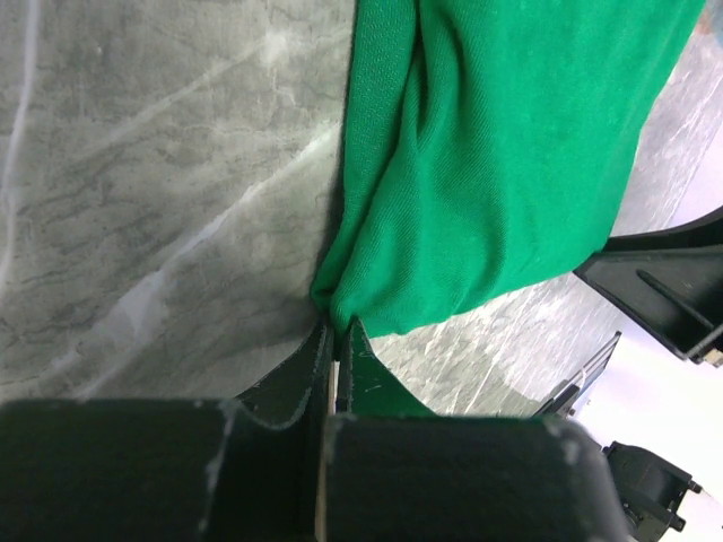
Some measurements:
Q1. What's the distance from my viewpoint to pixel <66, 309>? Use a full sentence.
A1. Pixel <66, 309> appears at a camera distance of 9.0 cm.

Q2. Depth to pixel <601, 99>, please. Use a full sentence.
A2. The z-distance from the camera to pixel <601, 99> is 18.9 cm.

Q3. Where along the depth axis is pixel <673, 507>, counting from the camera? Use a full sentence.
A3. From where the picture was taken, pixel <673, 507> is about 43.4 cm away.

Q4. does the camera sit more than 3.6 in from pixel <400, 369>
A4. Yes

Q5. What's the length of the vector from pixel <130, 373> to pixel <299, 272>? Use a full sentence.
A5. The vector from pixel <130, 373> to pixel <299, 272> has a length of 5.2 cm.

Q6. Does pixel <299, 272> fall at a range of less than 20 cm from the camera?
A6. Yes

